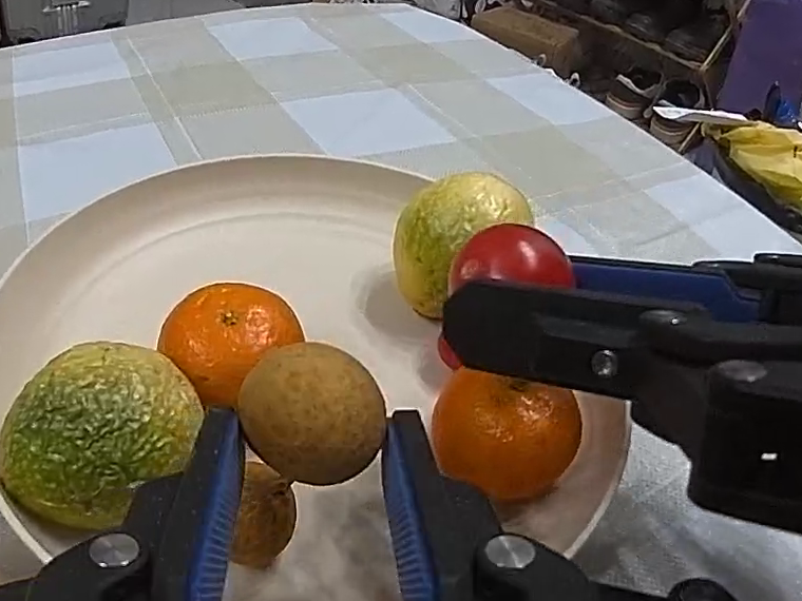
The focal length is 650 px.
If someone pokes the left side of the green-yellow fruit at (108,418) from the camera's perspective, does it slide farther or closer with respect to the round brown fruit at (313,413)? -> Closer
Which direction, right or left from the camera's perspective, does the green-yellow fruit at (108,418) travel if someone pushes it directly toward the round brown fruit at (313,413)? -> Right
